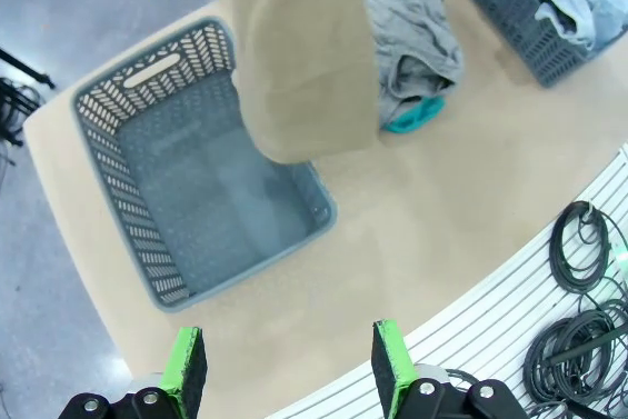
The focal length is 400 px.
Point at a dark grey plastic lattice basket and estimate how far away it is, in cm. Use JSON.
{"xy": [207, 211], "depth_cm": 55.3}
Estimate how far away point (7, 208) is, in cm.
149.6
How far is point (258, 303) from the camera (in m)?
0.530
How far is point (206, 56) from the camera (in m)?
0.543
